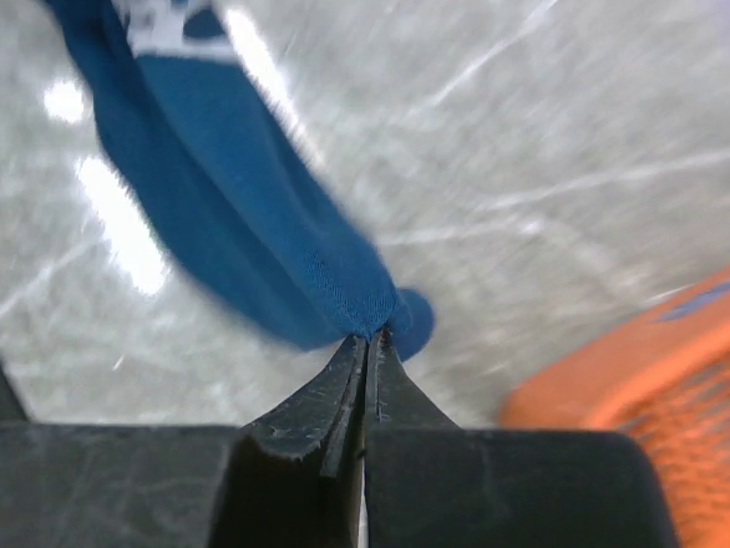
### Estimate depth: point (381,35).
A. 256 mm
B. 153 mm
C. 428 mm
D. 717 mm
C

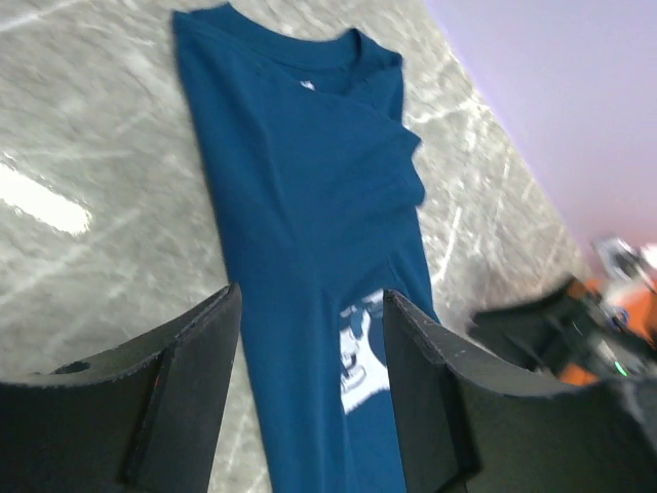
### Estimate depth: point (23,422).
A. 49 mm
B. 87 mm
A

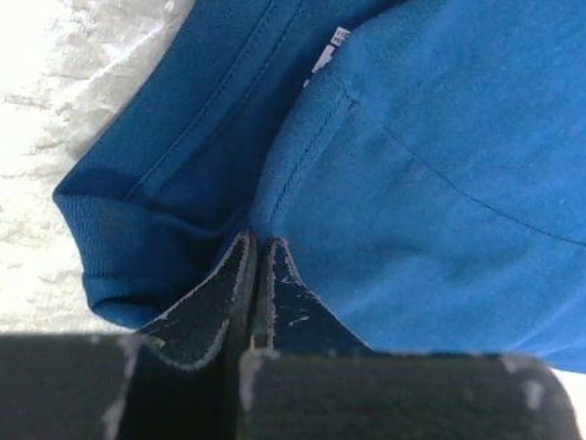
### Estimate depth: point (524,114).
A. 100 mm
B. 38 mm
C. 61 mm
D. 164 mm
D

